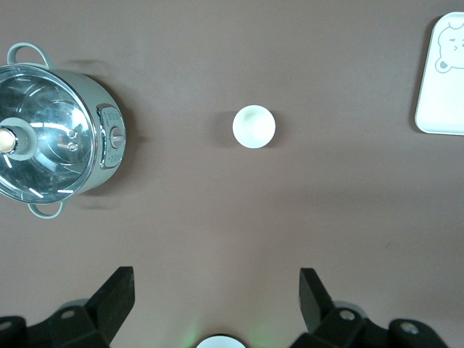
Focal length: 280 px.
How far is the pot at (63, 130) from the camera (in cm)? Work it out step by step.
Real span ≈ 25.3 cm
Edge pixels: (63, 69), (63, 209)
Span in the image = 209 − 69 = 140 px
Distance from the camera = focal length × real span / span in the image = 280 × 25.3 / 140 = 50.6 cm
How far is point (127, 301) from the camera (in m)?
0.143
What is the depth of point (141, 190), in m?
0.636
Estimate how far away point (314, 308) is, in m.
0.121
